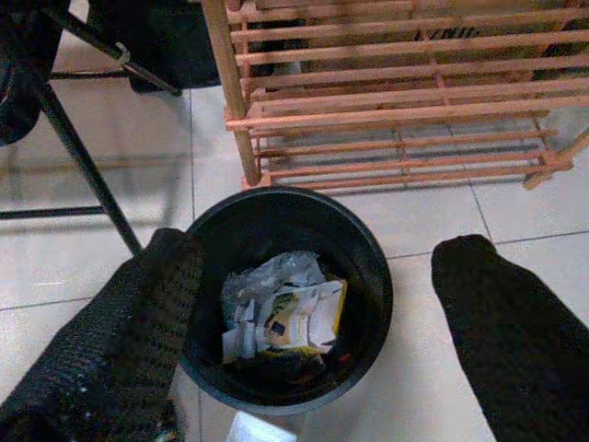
Compute the depth of point (36,265) in camera coordinates. Use meters.
0.662
From this vantage point, how far off is the bin at (369,276), in meters?
0.448
How far away does point (482,361) sit from the point where this was shot, in meters?
0.075
Depth to point (14,287), please. Use meters.
0.648
what depth is point (320,223) at
Use meters.
0.480
If I'm looking through this camera, how far away is point (160,376), in meters?
0.073
Tell me the distance from the viewpoint to point (237,122). Use meters.
0.455
At what distance from the camera does point (254,222) appear, in meters?
0.492
